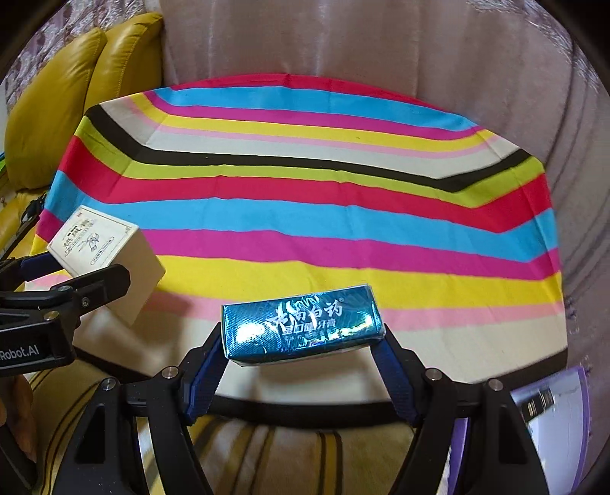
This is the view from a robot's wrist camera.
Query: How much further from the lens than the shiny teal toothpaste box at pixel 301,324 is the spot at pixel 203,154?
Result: 29.4 cm
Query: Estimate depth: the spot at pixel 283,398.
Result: 14.5 cm
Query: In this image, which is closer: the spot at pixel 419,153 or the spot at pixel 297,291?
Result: the spot at pixel 297,291
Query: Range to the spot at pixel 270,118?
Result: 45.1 cm
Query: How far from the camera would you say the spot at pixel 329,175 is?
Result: 35.5 cm
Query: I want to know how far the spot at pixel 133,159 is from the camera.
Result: 33.0 cm
